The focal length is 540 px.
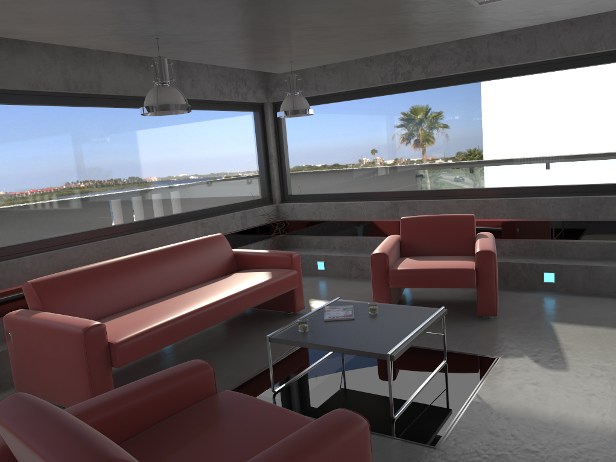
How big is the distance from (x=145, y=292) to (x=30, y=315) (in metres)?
1.08

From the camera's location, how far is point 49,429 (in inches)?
67.2

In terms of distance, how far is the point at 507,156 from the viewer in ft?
20.7

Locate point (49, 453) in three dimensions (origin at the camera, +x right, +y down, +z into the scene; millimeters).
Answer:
(-775, 667, 1602)

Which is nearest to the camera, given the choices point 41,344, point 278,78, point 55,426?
point 55,426

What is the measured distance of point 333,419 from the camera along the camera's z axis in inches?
80.2

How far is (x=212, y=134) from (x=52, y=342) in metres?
3.95

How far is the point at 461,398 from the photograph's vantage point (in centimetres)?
353

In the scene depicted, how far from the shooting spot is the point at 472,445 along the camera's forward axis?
298 cm

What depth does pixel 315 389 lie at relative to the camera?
3.85 metres

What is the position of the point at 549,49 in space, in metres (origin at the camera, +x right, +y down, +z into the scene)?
(2.58, -1.94, 5.71)

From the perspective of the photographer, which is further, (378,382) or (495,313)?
(495,313)

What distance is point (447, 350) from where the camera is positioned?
4.36 m

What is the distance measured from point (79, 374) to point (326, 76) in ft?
16.6

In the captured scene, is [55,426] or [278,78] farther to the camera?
[278,78]

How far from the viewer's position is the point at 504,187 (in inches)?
251

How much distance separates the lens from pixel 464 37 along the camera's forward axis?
16.7ft

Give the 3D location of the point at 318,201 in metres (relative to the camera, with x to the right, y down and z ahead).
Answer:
(0.15, -0.42, 7.75)

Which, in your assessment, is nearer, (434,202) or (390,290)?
(390,290)

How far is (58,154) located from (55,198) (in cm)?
44

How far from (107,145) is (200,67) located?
1661 millimetres

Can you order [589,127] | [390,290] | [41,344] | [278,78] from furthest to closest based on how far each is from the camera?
[278,78] → [589,127] → [390,290] → [41,344]

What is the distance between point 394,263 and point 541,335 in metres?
1.53
